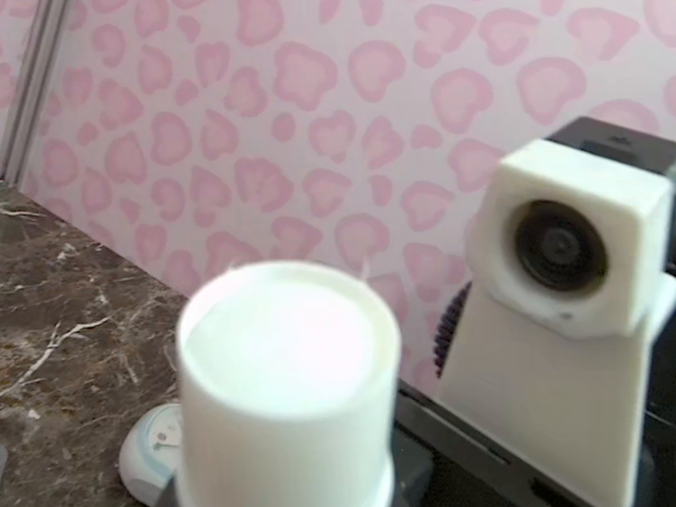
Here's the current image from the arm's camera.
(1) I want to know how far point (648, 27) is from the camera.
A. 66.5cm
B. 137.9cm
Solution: A.
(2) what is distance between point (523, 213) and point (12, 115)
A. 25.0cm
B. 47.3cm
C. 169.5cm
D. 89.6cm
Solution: D.
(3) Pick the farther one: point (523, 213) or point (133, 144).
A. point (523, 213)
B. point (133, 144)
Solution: B.
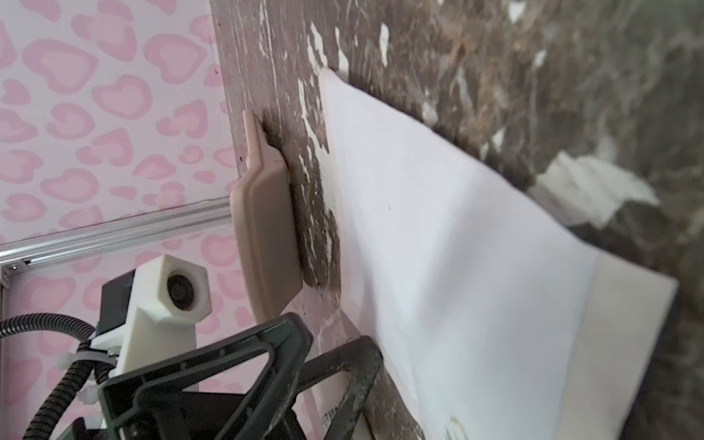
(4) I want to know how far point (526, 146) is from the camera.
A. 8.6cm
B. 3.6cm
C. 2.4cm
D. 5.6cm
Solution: A.
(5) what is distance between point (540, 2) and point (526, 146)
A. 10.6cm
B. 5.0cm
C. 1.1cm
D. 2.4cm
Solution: D.
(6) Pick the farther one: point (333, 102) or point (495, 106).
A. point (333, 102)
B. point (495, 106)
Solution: A.
